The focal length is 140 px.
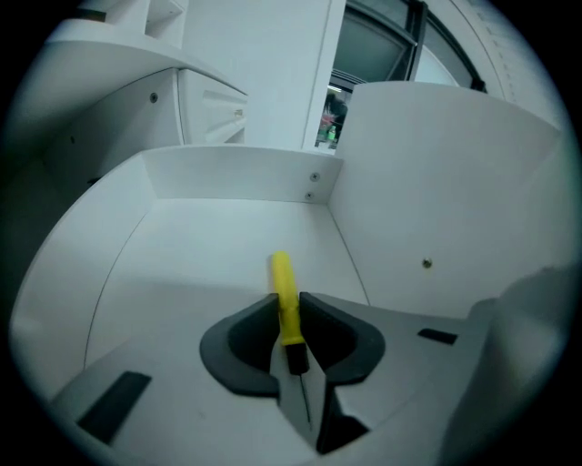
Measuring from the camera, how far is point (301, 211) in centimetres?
19.6

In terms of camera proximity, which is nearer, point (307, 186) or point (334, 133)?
point (307, 186)

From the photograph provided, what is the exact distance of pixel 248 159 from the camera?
15.3 cm

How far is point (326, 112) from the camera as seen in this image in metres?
1.02

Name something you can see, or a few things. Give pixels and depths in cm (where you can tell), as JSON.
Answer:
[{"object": "screwdriver", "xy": [284, 283]}, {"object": "drawer", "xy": [237, 177], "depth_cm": 16.4}]

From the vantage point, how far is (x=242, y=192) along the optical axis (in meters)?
0.18

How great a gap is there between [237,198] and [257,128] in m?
0.94

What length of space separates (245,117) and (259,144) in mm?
421

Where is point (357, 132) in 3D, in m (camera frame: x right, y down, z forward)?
(0.085, -0.123, 0.140)

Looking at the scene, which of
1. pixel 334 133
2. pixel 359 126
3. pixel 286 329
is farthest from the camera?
pixel 334 133

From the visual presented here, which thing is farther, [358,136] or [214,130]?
[214,130]

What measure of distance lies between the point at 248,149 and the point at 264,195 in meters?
0.06

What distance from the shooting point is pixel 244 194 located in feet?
0.59

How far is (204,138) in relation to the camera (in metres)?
0.20

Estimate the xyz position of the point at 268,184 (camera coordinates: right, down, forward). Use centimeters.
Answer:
(-2.9, -6.2, 17.9)

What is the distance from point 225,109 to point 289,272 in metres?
0.39

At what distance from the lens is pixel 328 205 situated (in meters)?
0.21

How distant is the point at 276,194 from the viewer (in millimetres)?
191
